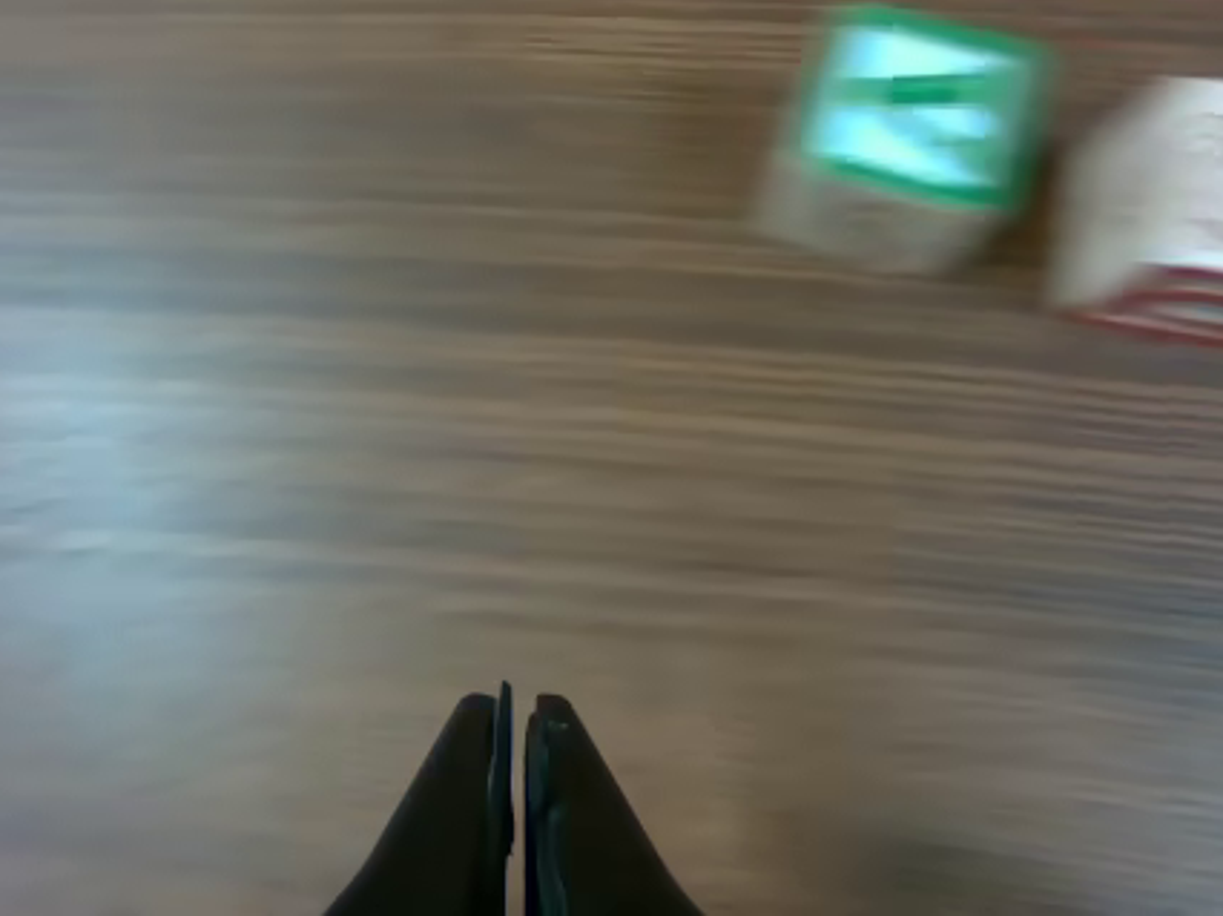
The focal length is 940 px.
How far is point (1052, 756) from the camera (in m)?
0.15
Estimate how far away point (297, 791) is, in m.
0.16
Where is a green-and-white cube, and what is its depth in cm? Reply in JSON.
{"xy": [900, 173], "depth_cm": 14.2}
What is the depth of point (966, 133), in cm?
14.3
